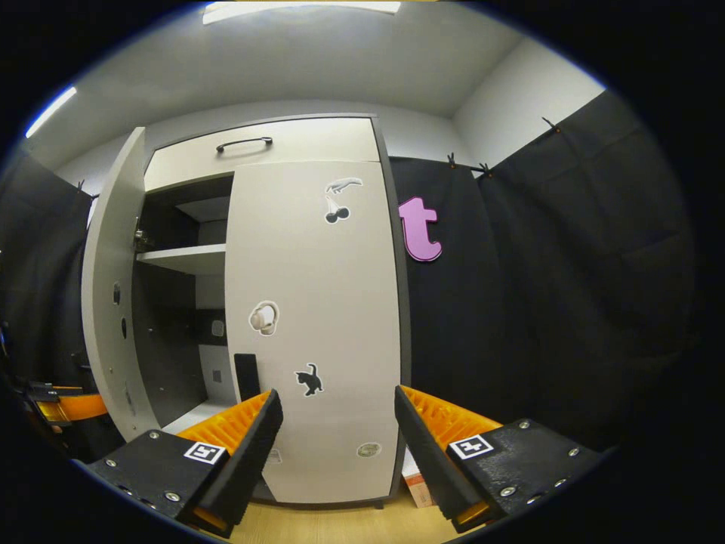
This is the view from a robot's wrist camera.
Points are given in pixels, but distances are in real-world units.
Tell me how far it is between point 365,359 and point 259,329. 175 mm
What's the z-distance of point 239,249 from the camera? 354 mm
How far is point 348,458 from me, looking through this camera? 323 mm
Tell me: point 498,432 or point 259,329, which is nearer the camera? Point 498,432
